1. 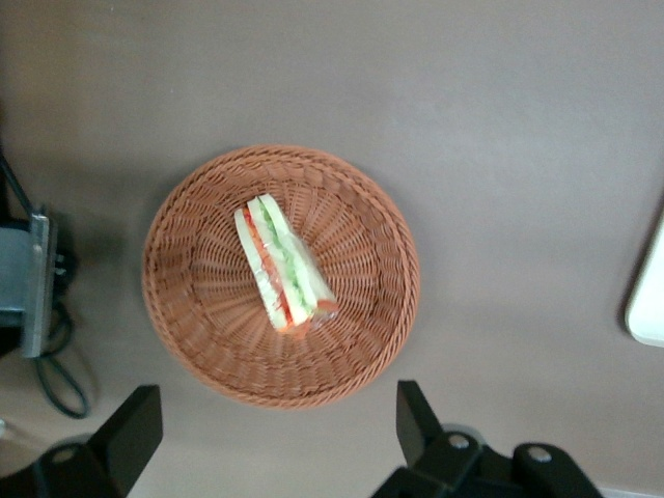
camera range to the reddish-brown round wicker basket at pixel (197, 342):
46.6 cm
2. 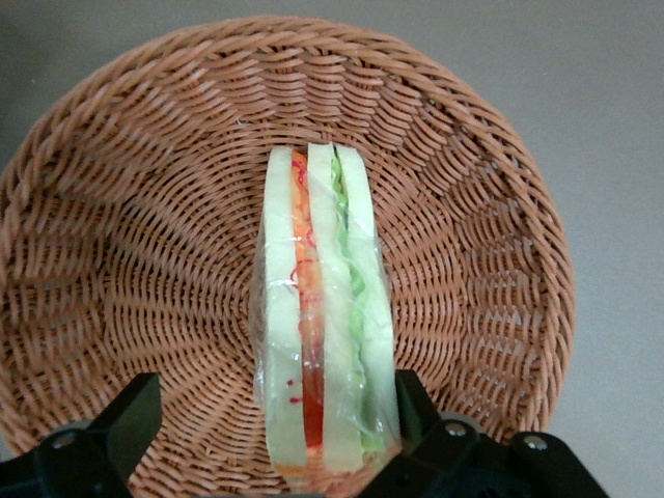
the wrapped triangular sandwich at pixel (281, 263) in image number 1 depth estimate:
37.8 cm
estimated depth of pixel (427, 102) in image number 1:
42.8 cm
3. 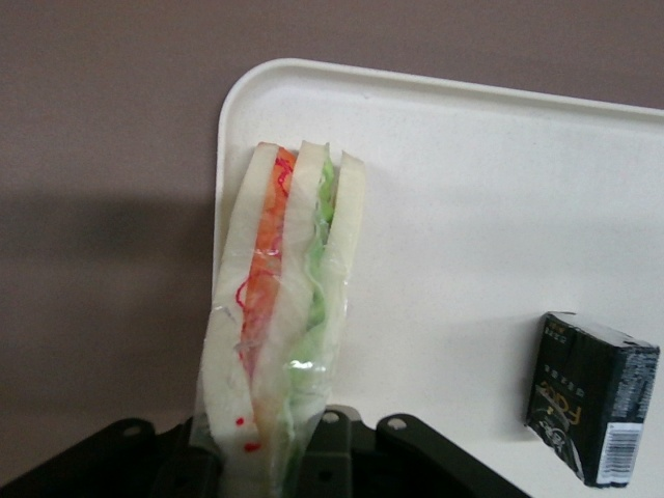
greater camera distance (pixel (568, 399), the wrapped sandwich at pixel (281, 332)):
pixel (568, 399)
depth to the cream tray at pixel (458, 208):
21.7 cm
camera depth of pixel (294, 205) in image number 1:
44.1 cm
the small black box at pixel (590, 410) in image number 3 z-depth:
19.2 cm
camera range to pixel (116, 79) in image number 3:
18.5 cm
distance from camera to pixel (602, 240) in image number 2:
25.8 cm
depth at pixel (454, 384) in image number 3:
23.3 cm
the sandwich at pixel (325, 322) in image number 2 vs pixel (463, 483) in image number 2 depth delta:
5.5 cm
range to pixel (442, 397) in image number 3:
23.3 cm
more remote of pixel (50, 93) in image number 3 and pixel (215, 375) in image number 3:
pixel (50, 93) in image number 3
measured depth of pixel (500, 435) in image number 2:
21.3 cm
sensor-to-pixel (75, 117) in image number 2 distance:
17.8 cm
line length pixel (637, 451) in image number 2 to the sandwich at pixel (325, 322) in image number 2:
27.4 cm
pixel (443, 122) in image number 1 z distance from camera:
43.4 cm
